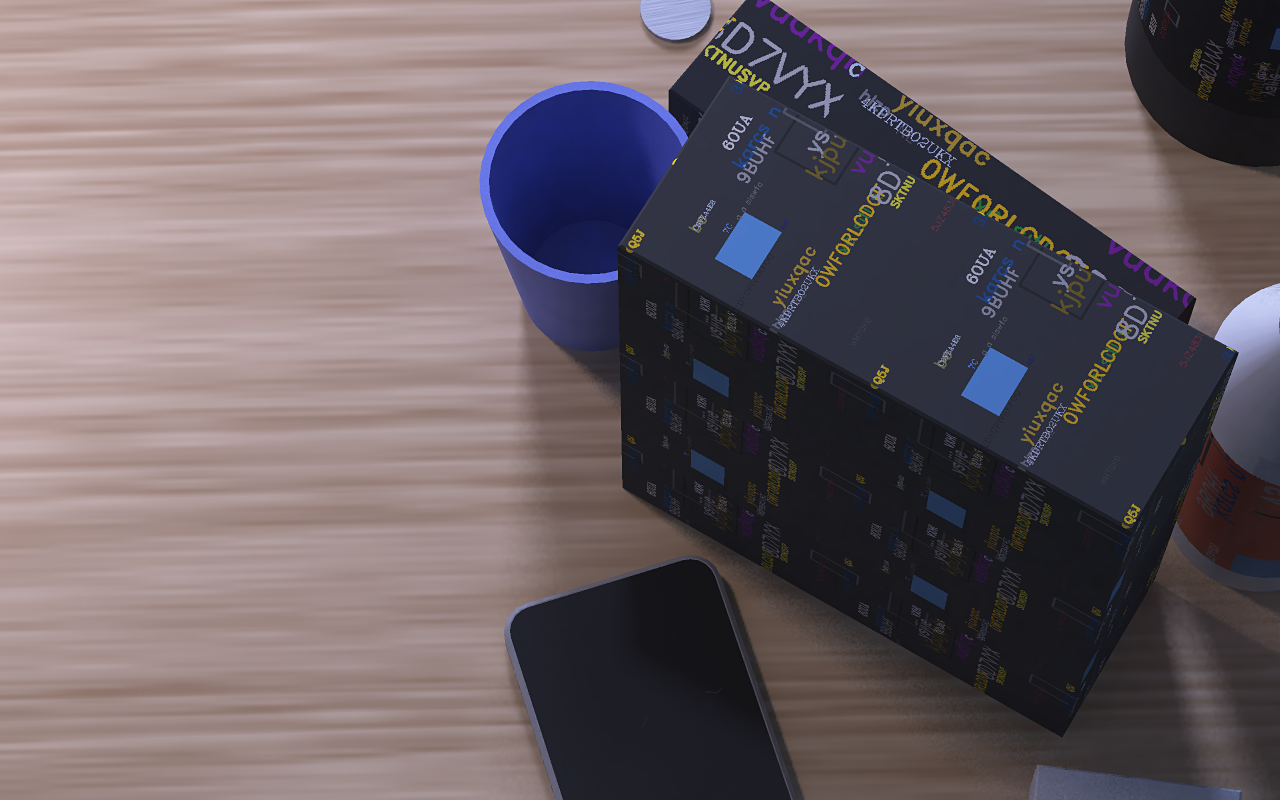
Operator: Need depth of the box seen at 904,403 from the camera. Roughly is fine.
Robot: Approximately 4 feet.
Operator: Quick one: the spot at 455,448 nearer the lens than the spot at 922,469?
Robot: No.
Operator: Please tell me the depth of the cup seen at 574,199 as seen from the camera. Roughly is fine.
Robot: Approximately 5 feet.
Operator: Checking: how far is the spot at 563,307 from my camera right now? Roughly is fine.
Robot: Approximately 4 feet.
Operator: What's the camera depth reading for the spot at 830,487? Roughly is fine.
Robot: Approximately 4 feet.
